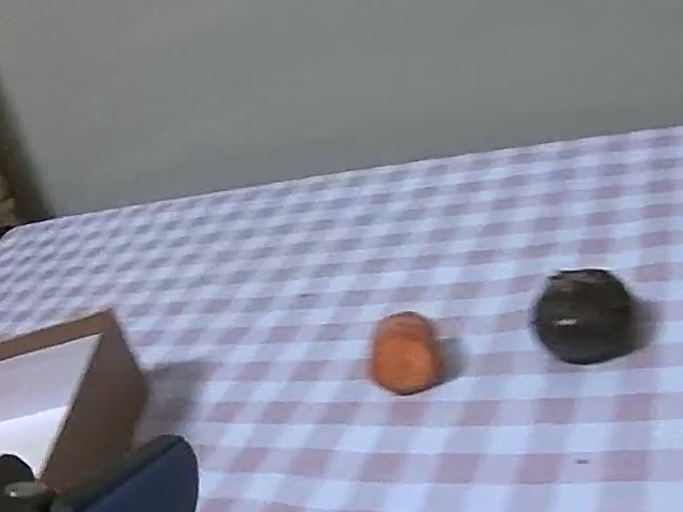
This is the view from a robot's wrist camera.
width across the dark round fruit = 40 mm.
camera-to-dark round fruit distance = 297 mm.
